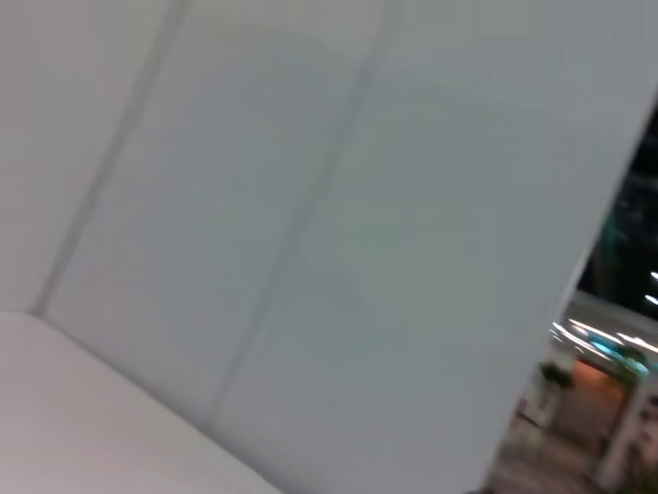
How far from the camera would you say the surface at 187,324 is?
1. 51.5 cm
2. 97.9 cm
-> 2
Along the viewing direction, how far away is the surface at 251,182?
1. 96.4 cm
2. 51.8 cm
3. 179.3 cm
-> 1
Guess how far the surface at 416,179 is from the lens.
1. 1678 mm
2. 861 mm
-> 2
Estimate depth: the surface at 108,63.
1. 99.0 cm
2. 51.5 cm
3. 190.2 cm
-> 1
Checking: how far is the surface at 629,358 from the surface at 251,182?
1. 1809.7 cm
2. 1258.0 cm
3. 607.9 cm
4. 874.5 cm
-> 3
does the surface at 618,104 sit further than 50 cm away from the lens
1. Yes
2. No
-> 1
